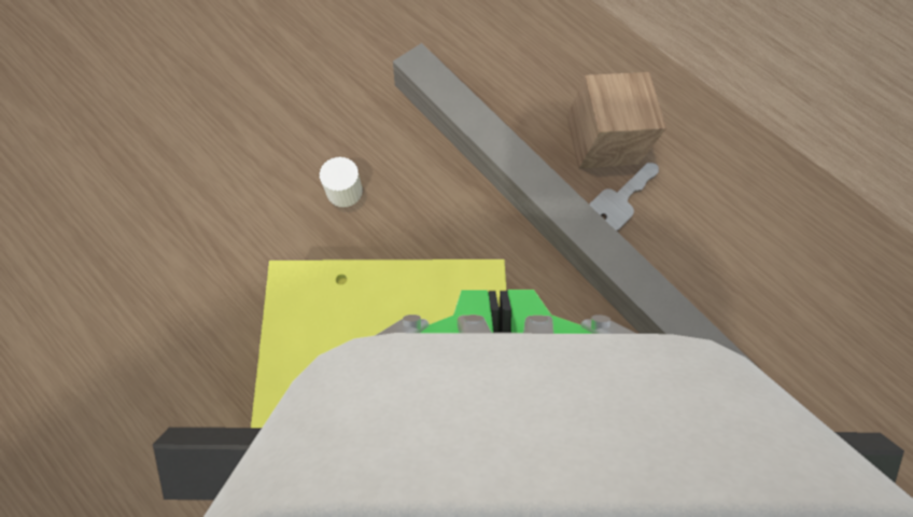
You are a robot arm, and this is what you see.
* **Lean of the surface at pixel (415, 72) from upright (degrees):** 89 deg
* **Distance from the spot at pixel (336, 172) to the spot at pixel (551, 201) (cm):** 11.1 centimeters
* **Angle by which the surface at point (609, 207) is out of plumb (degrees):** 90 deg
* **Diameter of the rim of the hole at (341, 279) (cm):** 0.5 centimeters
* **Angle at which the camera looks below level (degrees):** 69 deg
